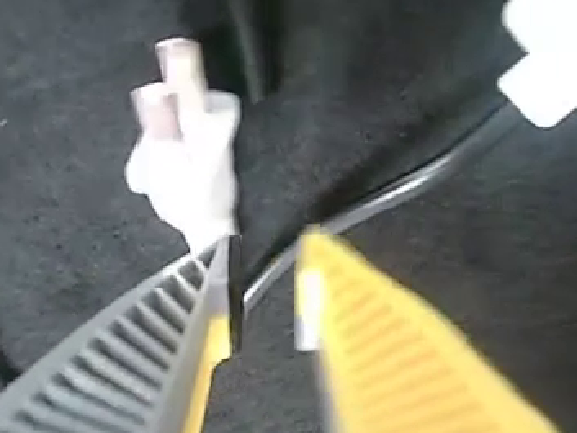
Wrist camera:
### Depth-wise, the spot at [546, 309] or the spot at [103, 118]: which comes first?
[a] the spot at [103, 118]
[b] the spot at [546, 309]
[a] the spot at [103, 118]

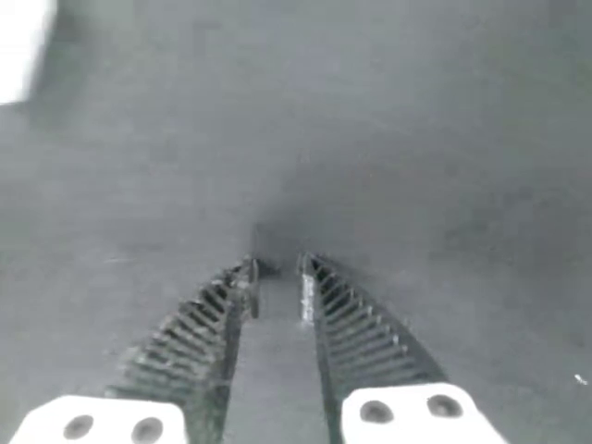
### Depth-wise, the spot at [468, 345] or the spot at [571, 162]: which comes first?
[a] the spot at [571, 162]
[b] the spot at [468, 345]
[a] the spot at [571, 162]

